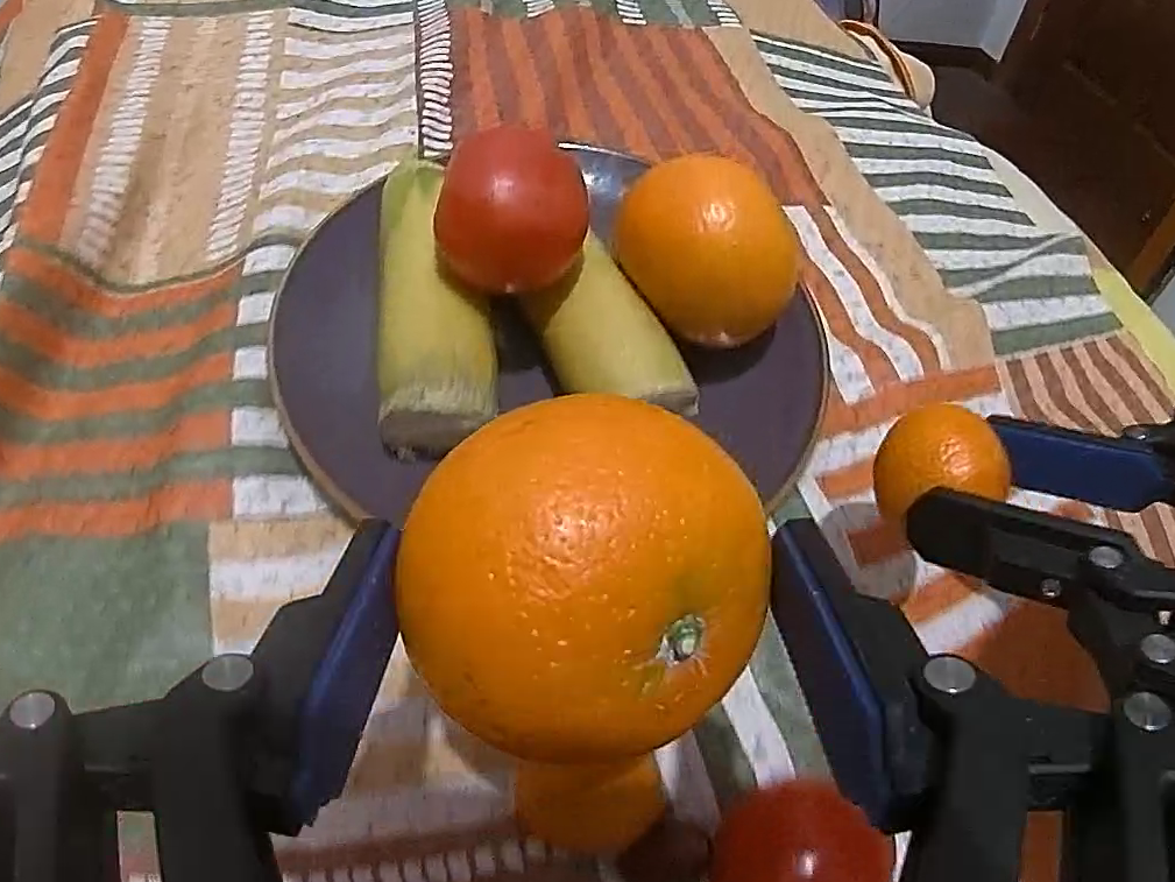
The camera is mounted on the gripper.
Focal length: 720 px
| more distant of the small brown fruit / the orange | orange |
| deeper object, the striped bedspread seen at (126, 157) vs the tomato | striped bedspread |
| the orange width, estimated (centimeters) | 5.7 |
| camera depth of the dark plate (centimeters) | 23.6 |
